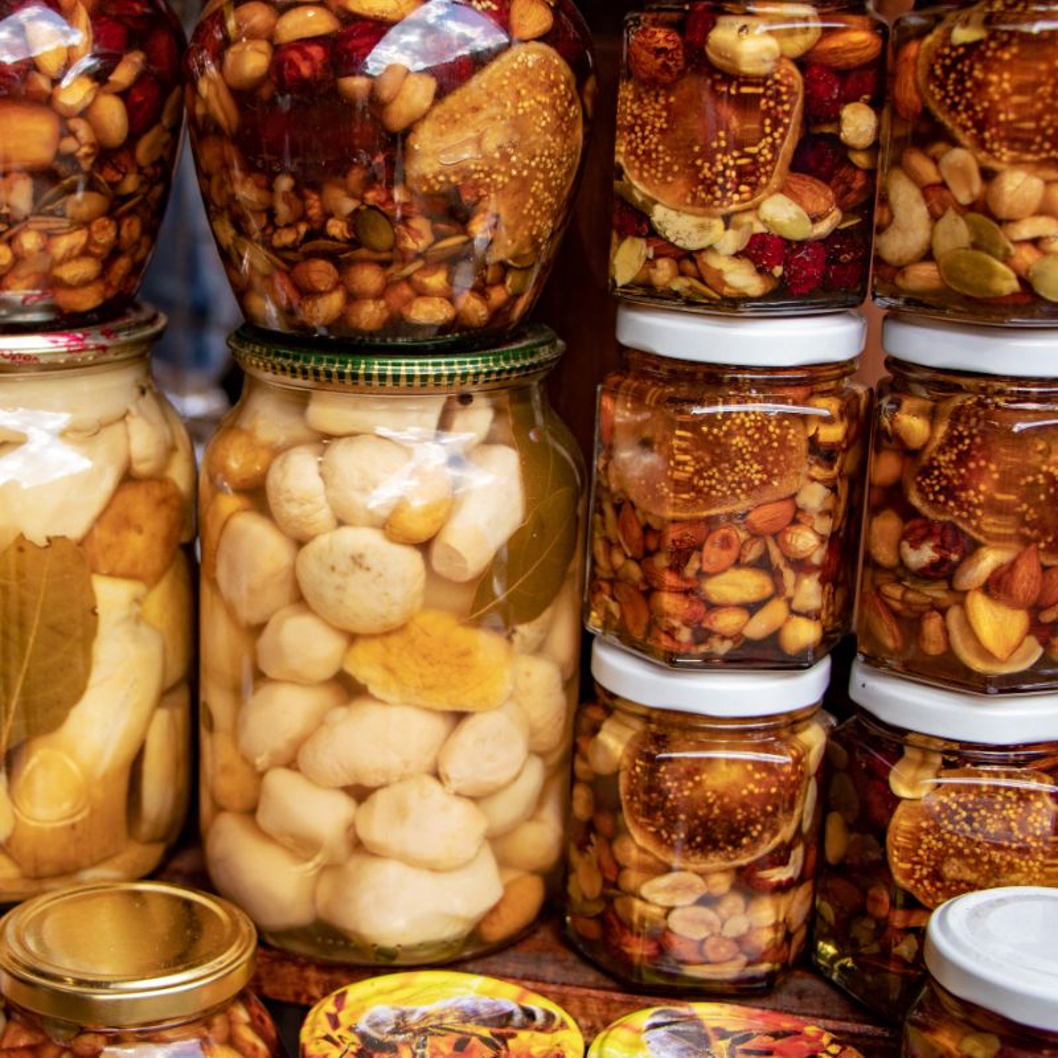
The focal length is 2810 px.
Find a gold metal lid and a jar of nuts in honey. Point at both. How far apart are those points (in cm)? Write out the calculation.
Gold metal lid: at (122, 952), depth ≈ 74.5 cm
Jar of nuts in honey: at (728, 489), depth ≈ 74.7 cm
Gap across the image ≈ 20.3 cm
Depth gap = 74.7 - 74.5 = 0.2 cm
Distance = sqrt(gap across the image^2 + depth gap^2) = sqrt(20.3^2 + 0.2^2) = 20.3 cm
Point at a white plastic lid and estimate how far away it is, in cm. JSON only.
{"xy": [708, 684], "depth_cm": 76.9}
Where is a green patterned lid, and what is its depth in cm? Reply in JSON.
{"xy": [394, 363], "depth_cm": 76.0}
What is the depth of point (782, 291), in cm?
74.1
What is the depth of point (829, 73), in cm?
72.4
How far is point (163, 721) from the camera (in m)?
0.842
